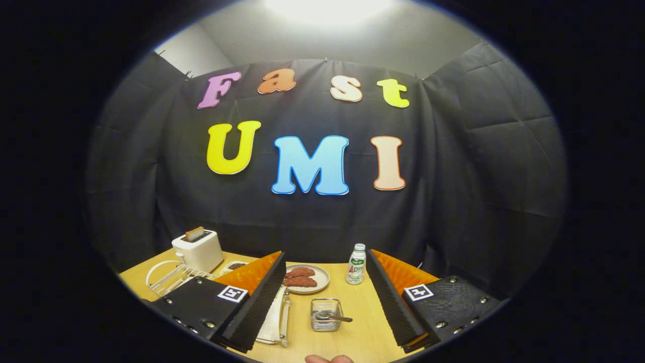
Between the toaster near (197, 250) and the plate near (323, 280), what's closest to the camera?
=> the toaster
Which would the camera see as farther away: the surface at (385, 259) or the bottle near (356, 264)?
=> the bottle near (356, 264)
Work out how far the surface at (313, 279) is from the camera's viewpoint. In centimetres, please.
=> around 54.9 cm
Need depth of the surface at (399, 231) from the camera. In centimetres, please.
=> around 74.4 cm
